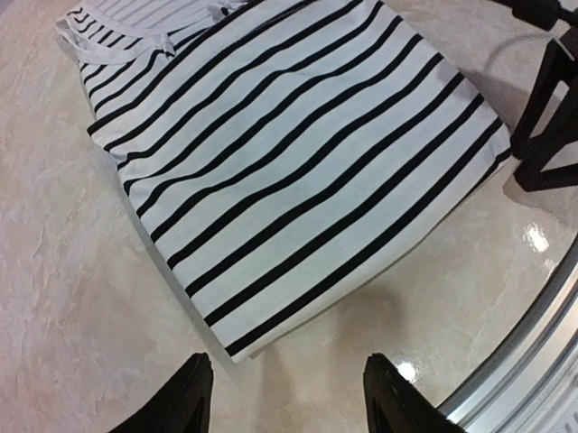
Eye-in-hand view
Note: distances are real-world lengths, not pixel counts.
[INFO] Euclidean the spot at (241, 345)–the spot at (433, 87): 7 in
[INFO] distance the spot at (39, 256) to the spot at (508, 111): 15 in
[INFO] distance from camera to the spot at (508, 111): 7 in
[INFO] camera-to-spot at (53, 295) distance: 7 in
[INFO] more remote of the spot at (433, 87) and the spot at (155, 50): the spot at (155, 50)
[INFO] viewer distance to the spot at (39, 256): 7 in
